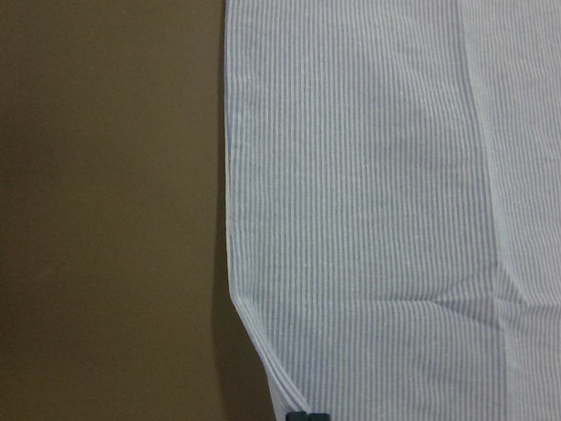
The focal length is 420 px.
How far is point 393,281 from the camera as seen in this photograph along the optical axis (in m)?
0.197

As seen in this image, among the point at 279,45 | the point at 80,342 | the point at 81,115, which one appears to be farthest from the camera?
the point at 279,45

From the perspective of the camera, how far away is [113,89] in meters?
0.194

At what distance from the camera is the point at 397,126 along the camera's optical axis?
8.44 inches

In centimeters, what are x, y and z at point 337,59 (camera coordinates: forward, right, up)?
(21.8, 2.9, 7.7)

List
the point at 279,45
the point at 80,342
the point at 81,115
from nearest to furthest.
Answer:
the point at 80,342, the point at 81,115, the point at 279,45

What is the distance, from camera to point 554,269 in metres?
0.213

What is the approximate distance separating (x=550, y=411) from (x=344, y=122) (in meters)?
0.167

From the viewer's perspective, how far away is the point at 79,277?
17.4 cm

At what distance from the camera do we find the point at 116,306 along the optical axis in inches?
6.85

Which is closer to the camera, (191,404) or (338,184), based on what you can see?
(191,404)

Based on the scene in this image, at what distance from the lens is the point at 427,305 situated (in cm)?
19.7

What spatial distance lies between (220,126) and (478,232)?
0.135 metres

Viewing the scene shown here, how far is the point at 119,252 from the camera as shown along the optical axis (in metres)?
0.179

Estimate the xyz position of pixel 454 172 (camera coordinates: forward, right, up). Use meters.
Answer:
(0.214, 0.088, 0.019)

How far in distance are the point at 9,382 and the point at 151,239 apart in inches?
2.95

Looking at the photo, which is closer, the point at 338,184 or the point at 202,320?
the point at 202,320

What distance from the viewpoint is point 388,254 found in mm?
199

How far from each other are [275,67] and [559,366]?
0.657 ft

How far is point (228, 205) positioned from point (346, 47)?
0.104m

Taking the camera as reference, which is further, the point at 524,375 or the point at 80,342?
the point at 524,375

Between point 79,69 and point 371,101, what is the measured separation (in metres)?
0.140

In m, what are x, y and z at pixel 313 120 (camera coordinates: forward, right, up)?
(0.208, 0.016, 0.044)
